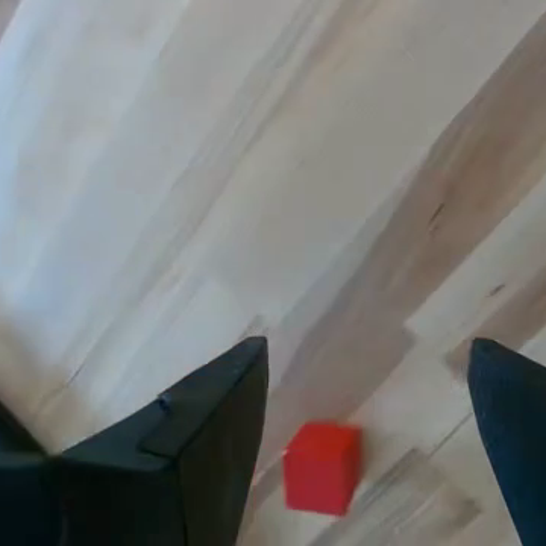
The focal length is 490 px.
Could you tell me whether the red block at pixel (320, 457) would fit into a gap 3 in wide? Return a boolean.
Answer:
true
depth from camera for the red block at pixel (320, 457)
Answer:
The camera is 8.5 in from the red block at pixel (320, 457).
